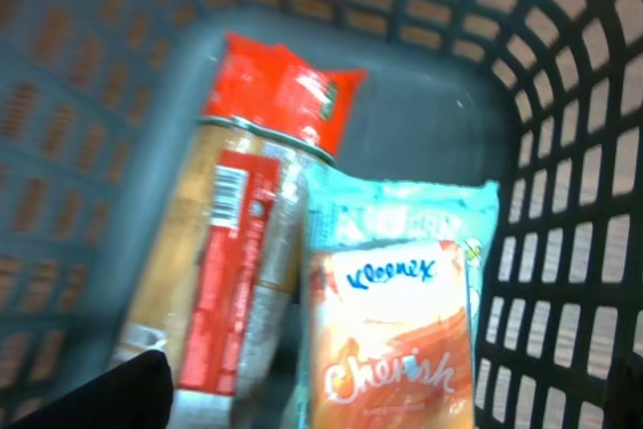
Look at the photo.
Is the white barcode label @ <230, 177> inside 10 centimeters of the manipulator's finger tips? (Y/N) N.
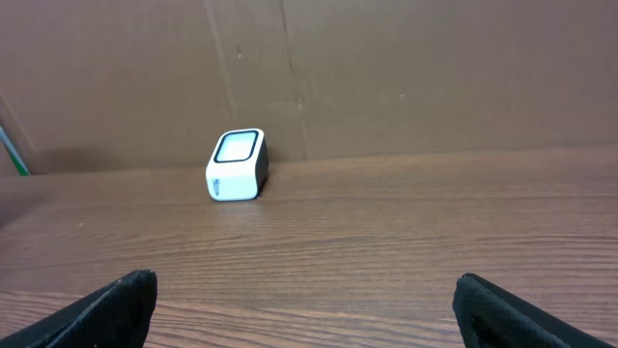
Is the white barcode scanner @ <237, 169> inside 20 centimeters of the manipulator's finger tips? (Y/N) N.
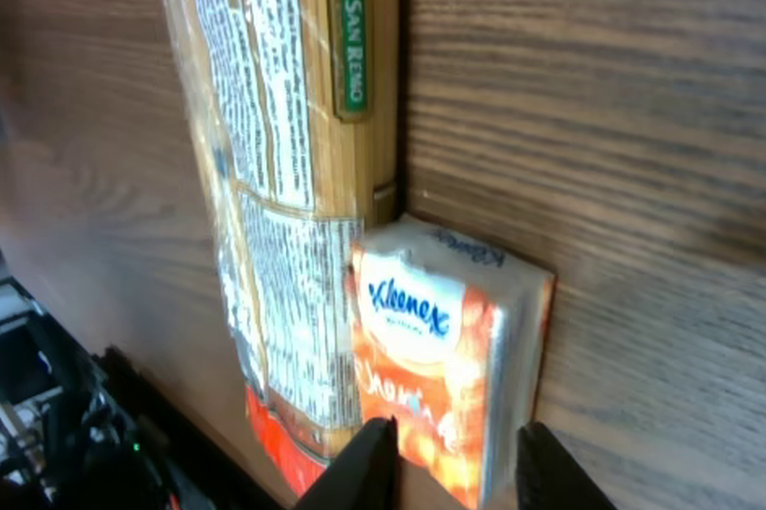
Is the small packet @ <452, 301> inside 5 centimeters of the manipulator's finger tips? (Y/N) Y.
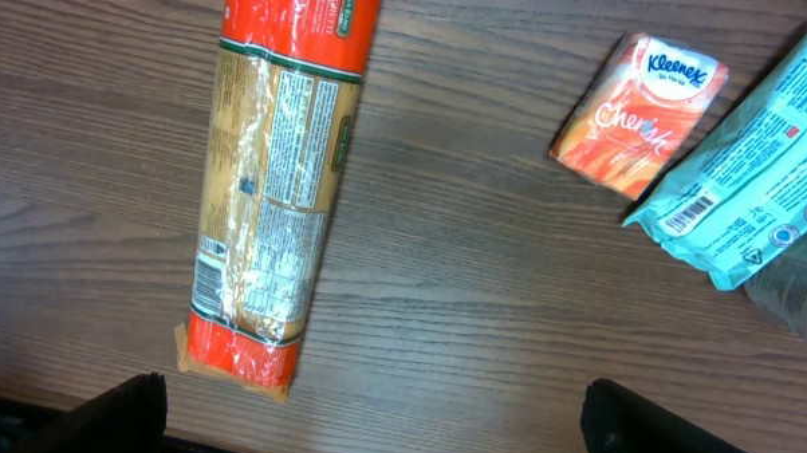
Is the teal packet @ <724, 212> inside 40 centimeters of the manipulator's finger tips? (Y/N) Y.
